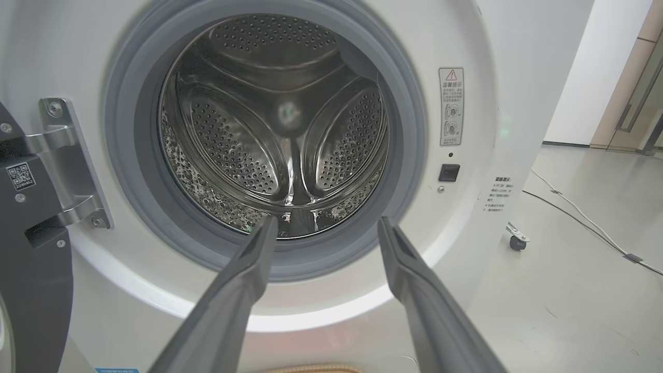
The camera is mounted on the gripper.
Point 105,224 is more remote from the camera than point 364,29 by 55 mm.
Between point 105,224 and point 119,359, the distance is 234 mm.
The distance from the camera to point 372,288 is 356 mm.
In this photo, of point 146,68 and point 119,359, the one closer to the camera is point 146,68.
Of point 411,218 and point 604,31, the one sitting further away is point 604,31.
